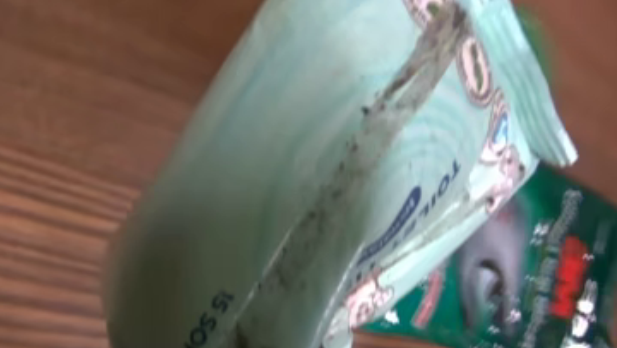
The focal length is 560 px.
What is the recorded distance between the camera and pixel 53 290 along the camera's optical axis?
0.200 metres

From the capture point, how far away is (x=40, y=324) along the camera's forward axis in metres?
0.199

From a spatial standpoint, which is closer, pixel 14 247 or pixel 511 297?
pixel 14 247

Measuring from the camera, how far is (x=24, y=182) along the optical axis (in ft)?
0.614

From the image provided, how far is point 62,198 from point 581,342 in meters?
0.413

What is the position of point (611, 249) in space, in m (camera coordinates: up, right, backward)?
(-0.058, 0.232, -0.462)

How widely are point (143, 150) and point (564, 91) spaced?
1.003ft

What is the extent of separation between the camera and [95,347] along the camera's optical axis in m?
0.214

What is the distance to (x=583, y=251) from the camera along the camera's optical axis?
43.4 centimetres

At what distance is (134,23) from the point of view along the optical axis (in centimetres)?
20.3

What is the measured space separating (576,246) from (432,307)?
162mm

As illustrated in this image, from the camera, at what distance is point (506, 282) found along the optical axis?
0.369 m

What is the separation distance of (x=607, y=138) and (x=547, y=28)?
123 mm

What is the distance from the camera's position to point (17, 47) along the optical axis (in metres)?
0.178

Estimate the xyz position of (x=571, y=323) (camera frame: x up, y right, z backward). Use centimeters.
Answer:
(-11.0, 19.2, -43.9)

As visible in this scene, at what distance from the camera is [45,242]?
7.67 inches

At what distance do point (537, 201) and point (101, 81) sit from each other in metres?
0.293

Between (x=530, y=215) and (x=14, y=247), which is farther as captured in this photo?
(x=530, y=215)

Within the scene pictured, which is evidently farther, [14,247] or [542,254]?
[542,254]

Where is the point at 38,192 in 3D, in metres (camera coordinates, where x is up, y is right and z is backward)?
(-0.007, -0.098, -0.191)
